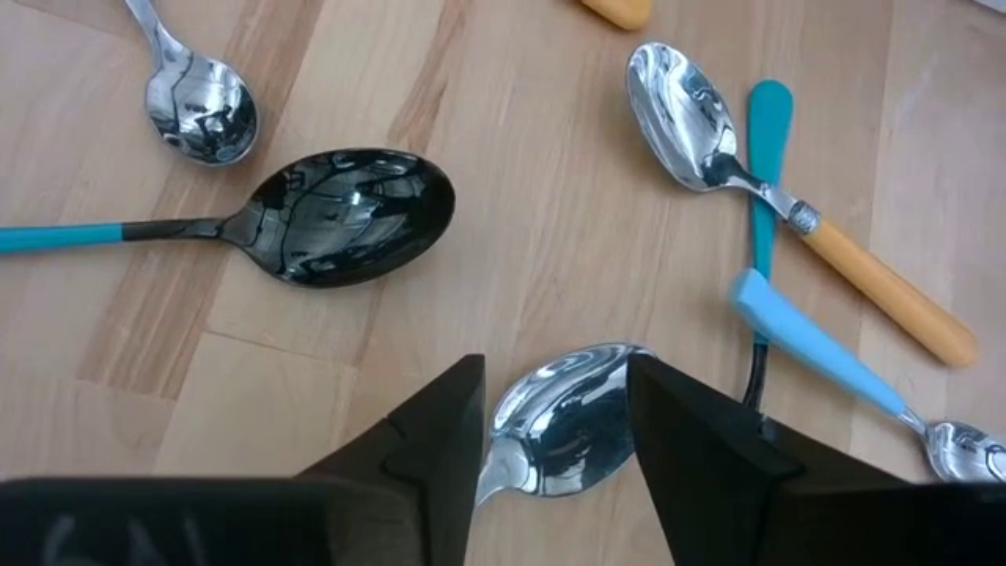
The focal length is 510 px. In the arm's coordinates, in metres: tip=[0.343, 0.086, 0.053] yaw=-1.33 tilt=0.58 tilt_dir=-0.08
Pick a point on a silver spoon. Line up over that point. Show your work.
Silver spoon: at (561, 417)
Spot straight below the gripper: (501, 375)
Error right in the picture ≈ 0.015 m
Error up in the picture ≈ -0.013 m
Picture right, in the arm's axes = (cos(yaw), sin(yaw)) = (cos(-1.33), sin(-1.33)) = (0.238, -0.971)
Picture up, in the arm's axes = (-sin(yaw), cos(yaw)) = (0.971, 0.238)
Move = error right × picture right + error up × picture up = 0.015 × (0.238, -0.971) + (-0.013) × (0.971, 0.238) = (-0.009, -0.018) m
Goal = tip + move = (0.343, 0.086) + (-0.009, -0.018) = (0.334, 0.068) m
Length of the move = √((-0.009)² + (-0.018)²) = 0.02012 m
Lined up before the move (within 0.02 m)? 0.02012 ≥ 0.02, so no
